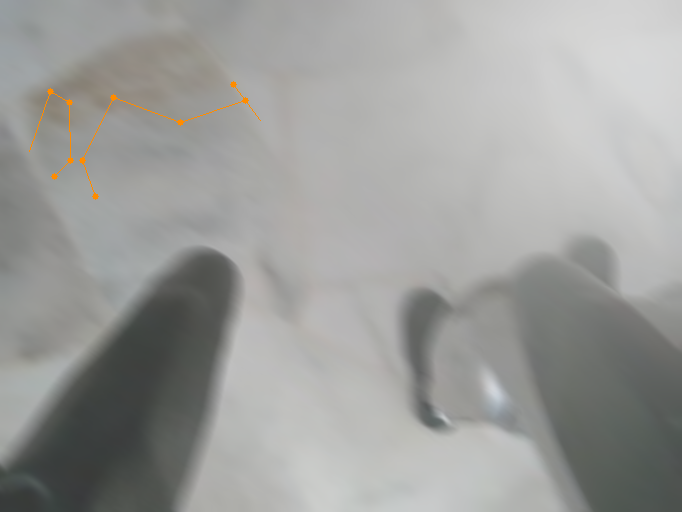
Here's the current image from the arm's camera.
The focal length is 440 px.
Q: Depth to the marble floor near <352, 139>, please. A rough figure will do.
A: 602 mm
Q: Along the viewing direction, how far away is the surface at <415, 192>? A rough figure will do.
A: 602 mm
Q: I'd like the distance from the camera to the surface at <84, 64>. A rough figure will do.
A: 590 mm
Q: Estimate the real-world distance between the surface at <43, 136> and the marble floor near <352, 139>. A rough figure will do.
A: 424 mm
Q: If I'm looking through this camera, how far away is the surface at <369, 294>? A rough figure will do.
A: 599 mm
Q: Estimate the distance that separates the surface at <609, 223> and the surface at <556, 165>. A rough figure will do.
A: 109 mm
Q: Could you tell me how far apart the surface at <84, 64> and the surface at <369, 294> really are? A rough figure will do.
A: 505 mm
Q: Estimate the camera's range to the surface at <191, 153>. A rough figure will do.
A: 592 mm
